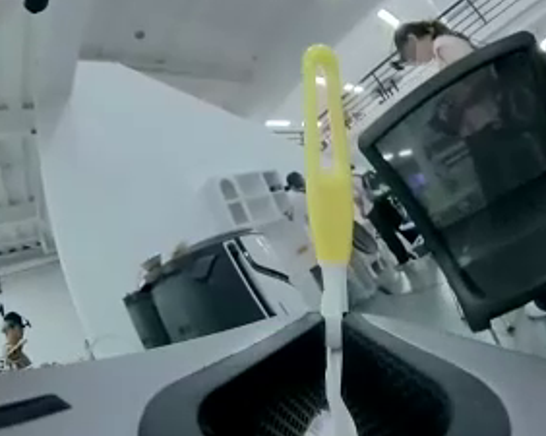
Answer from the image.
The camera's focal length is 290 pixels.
### Please tell me whether the brush at x=322, y=177 or the surface at x=151, y=64 is farther from the camera.
surface at x=151, y=64

### If I drew a straight line from the brush at x=322, y=177 to the surface at x=151, y=64, how long would it be (centimeters)? Digits only.
655

### distance from camera to the surface at x=223, y=18 (centimeters)? Digits only.
481

### Roughly how far is the surface at x=361, y=22 from the surface at x=380, y=33 in the actual scene (centimeters)? Digits only.
64

### Find the distance between the surface at x=376, y=12 and the camera. Report lengths in centimeters. Digits only.
505

### what is distance of the surface at x=361, y=22 to the camera
Report lengths in centimeters. Digits only.
543

### Please report the distance between the lens and the surface at x=289, y=239. Report lengths in centimeters. Digits only.
342

### Now determine: the surface at x=380, y=33 or the surface at x=409, y=202, which is farther from the camera?
surface at x=380, y=33

